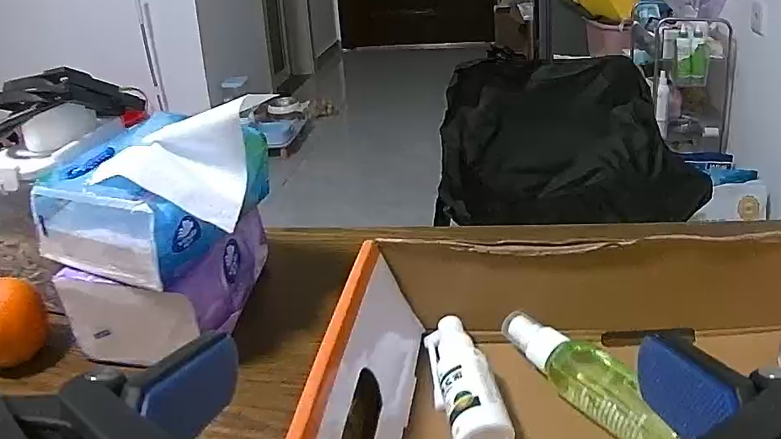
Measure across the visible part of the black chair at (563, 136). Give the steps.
True size ≈ 51.2 cm
Endpoints: (439, 138), (663, 135)
Size in pixels = sqrt((663 - 439)^2 + (138 - 135)^2) = 224 px
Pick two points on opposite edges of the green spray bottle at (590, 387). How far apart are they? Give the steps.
True size ≈ 3.3 cm
Endpoints: (574, 409), (615, 357)
Size in pixels = sqrt((615 - 574)^2 + (409 - 357)^2) = 66 px
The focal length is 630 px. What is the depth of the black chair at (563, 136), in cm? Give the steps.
Depth = focal length * true size / size in pixels = 630 * 51.2 / 224 = 144.0 cm
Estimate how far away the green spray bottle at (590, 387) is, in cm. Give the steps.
Depth = focal length * true size / size in pixels = 630 * 3.3 / 66 = 31.5 cm
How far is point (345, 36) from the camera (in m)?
4.655
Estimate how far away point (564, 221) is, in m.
1.395
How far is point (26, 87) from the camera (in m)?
0.365
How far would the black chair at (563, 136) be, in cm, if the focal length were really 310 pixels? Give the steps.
Depth = focal length * true size / size in pixels = 310 * 51.2 / 224 = 70.9 cm
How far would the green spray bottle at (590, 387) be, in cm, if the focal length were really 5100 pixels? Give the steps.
Depth = focal length * true size / size in pixels = 5100 * 3.3 / 66 = 255.0 cm
